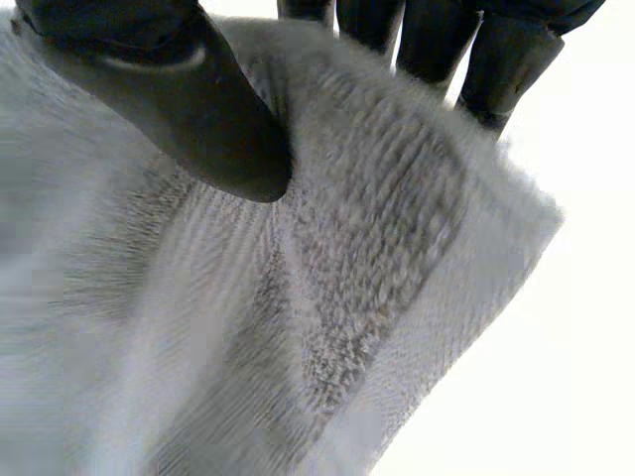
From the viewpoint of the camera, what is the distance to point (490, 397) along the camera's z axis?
0.45m

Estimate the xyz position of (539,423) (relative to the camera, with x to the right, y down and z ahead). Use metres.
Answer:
(0.253, 0.213, 0.436)

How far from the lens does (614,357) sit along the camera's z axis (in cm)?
43.3

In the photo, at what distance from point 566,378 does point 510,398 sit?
67 mm

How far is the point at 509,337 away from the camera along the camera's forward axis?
0.46 metres

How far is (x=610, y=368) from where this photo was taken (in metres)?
0.43

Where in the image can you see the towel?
(377, 249)

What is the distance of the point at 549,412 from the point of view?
440 millimetres

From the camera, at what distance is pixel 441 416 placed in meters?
0.45

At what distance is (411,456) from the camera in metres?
0.43

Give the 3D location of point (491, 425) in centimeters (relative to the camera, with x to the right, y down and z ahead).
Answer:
(20.1, 21.7, 44.0)

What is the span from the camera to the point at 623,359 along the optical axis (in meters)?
0.43
